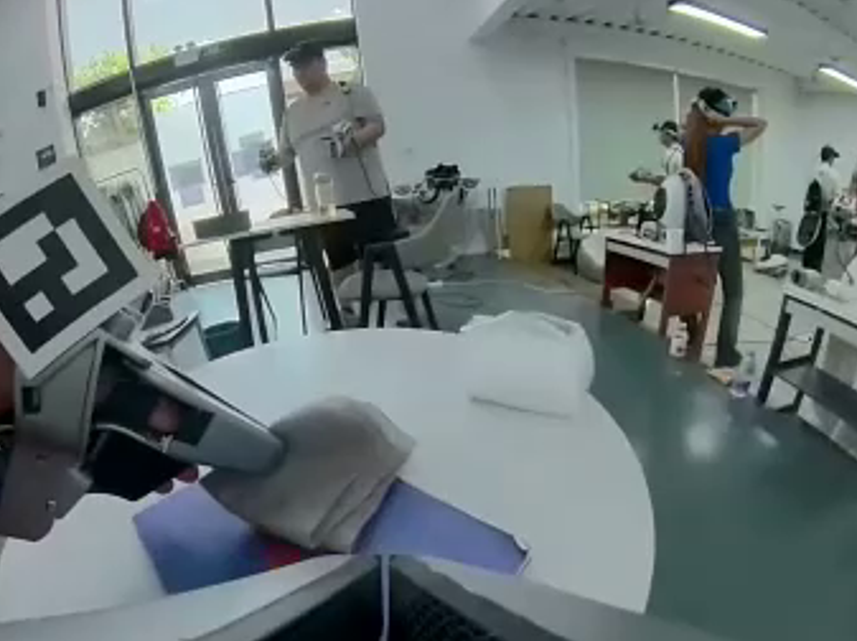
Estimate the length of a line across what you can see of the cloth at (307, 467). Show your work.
Actual span ≈ 9.5 cm
Opposite edges: (265, 532), (351, 400)
Span in pixels = √((351 − 265)² + (532 − 400)²) = 158 px
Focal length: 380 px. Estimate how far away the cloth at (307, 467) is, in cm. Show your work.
Distance from the camera = focal length × actual span ÷ span in pixels = 380 × 9.5 ÷ 158 = 22.8 cm
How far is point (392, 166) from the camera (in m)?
3.52
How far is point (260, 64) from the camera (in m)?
3.24
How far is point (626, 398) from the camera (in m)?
1.41
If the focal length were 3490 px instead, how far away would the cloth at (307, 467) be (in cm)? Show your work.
Distance from the camera = focal length × actual span ÷ span in pixels = 3490 × 9.5 ÷ 158 = 209.8 cm
